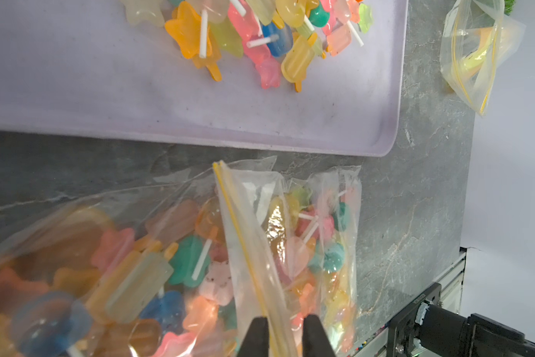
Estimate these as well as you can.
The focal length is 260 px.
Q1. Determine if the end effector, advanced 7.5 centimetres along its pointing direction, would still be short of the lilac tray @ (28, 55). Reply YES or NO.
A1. NO

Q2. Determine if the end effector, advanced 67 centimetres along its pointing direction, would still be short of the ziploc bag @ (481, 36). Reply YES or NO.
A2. NO

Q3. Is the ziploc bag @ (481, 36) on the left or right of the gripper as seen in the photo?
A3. Right

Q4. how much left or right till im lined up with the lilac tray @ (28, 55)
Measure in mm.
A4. Left 88 millimetres

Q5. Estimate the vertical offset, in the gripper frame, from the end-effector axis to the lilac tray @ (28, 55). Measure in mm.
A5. Up 84 millimetres

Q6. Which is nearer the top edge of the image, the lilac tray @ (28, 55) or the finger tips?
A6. The lilac tray @ (28, 55)

